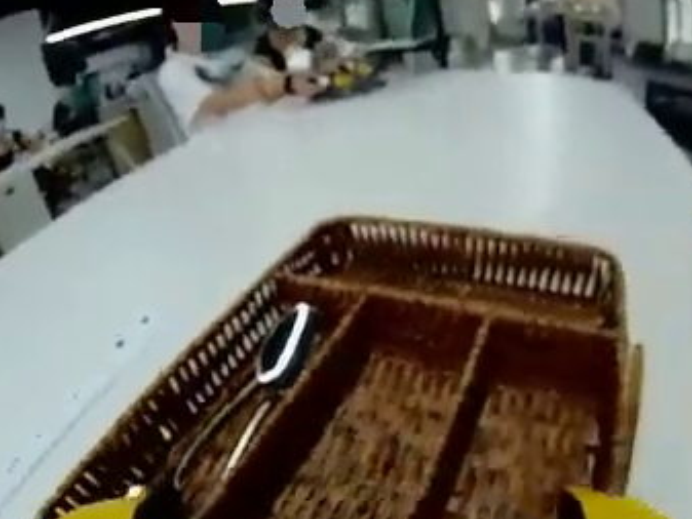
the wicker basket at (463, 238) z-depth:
0.34 m
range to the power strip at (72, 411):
0.29 m
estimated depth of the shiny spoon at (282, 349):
0.28 m
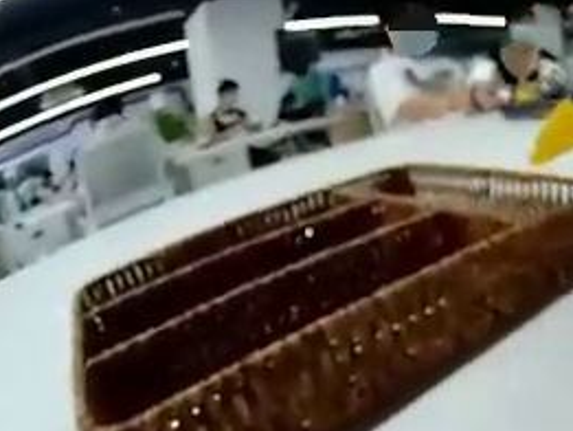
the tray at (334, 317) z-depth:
0.18 m
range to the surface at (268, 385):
0.17 m
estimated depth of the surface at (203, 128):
3.33 m
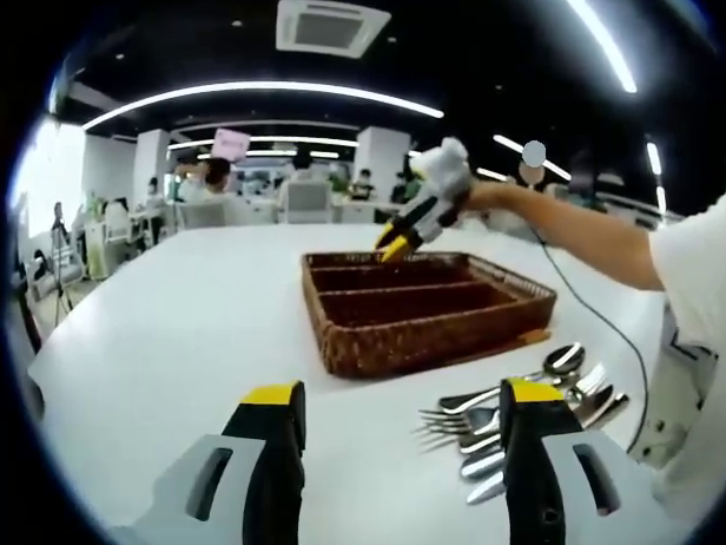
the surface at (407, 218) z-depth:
0.39 m
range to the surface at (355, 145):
4.33 m
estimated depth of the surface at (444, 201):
0.34 m
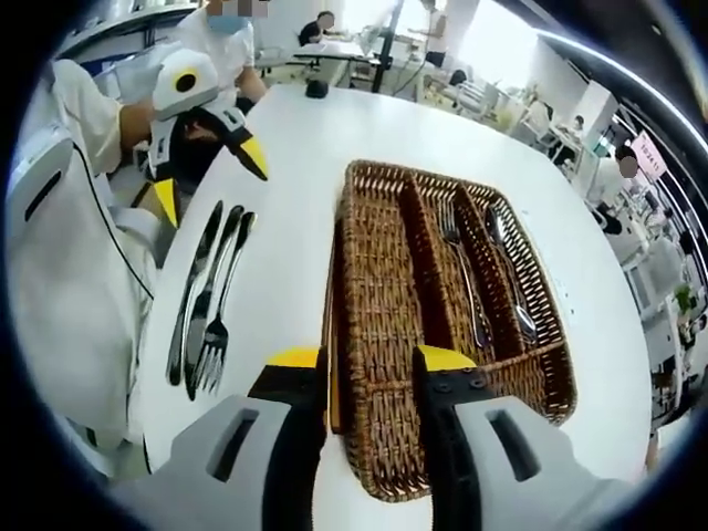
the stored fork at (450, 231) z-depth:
0.31 m
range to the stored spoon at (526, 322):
0.22 m
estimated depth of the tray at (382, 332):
0.21 m
